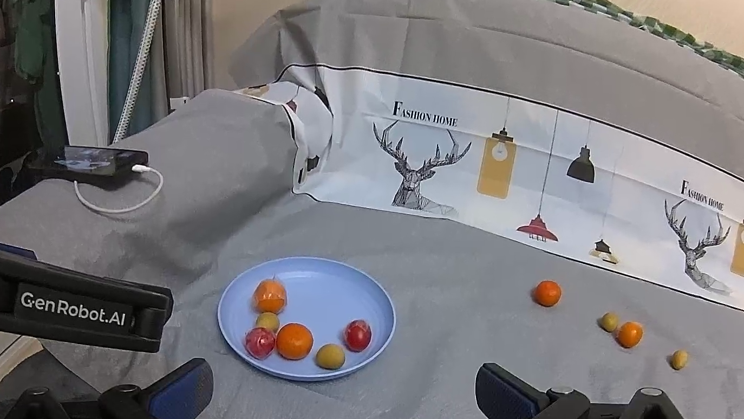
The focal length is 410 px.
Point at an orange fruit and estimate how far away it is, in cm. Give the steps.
Pixel: (293, 337)
Opposite edges: (276, 341), (313, 341)
Span in pixels = 313 − 276 = 37 px
Physical span ≈ 3.7 cm
Depth = focal length × physical span / span in pixels = 410 × 3.7 / 37 = 41.0 cm
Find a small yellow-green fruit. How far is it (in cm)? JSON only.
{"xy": [678, 359], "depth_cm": 41.0}
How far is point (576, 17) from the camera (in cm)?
58.1
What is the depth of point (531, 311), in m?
0.508
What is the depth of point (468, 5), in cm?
63.9
